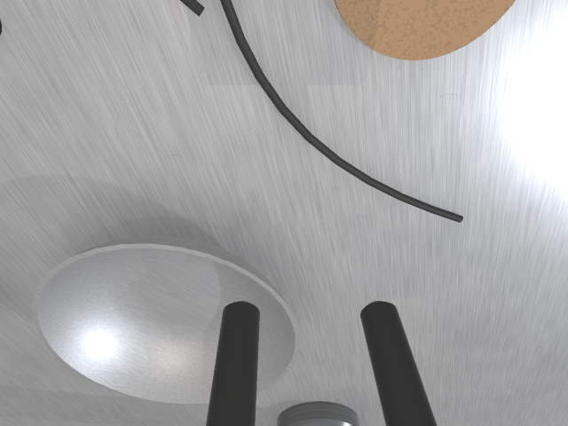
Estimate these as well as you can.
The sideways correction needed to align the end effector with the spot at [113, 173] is 0.106 m to the left.
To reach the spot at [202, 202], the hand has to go left.
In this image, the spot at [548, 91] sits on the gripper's right.
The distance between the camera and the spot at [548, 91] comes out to 0.182 m.
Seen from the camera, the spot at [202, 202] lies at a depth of 0.223 m.
